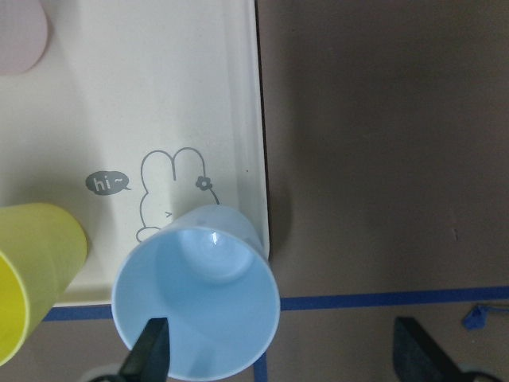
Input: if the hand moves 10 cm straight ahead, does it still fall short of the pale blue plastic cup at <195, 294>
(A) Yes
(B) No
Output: B
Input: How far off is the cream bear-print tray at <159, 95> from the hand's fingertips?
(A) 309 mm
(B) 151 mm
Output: B
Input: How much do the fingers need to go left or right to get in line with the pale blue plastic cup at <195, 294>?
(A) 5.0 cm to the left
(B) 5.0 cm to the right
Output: A
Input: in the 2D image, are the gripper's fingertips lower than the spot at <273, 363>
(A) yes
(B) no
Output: B
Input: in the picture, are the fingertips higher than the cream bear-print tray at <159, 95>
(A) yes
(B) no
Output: B
